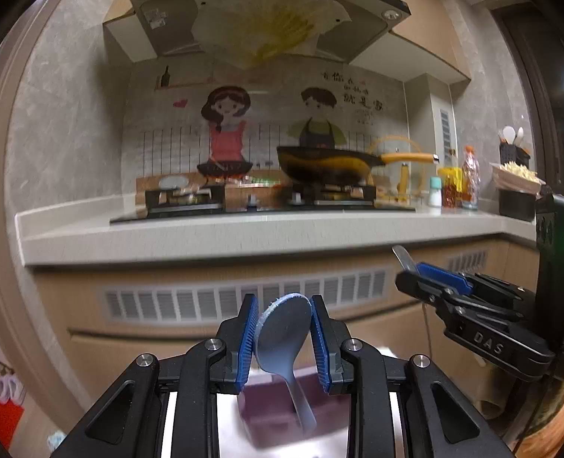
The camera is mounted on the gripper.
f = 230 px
For this image, determine the depth of the spot at x=361, y=186.
Answer: approximately 63.8 cm
For this image, determine the depth of the spot at x=325, y=292.
Answer: approximately 41.0 cm
For this image, determine the depth of the spot at x=370, y=225.
Answer: approximately 37.7 cm
For this image, determine the depth of the spot at x=457, y=283.
Answer: approximately 15.3 cm
For this image, determine the depth of the spot at x=277, y=189.
Answer: approximately 91.4 cm
For this image, determine the depth of the spot at x=132, y=142.
Answer: approximately 75.6 cm
Based on this photo, what's the distance between the spot at x=121, y=367 and the spot at x=361, y=186?
Answer: approximately 78.7 cm
How far away does the spot at x=121, y=367 sit from the point where this was shot?
Answer: approximately 34.3 cm
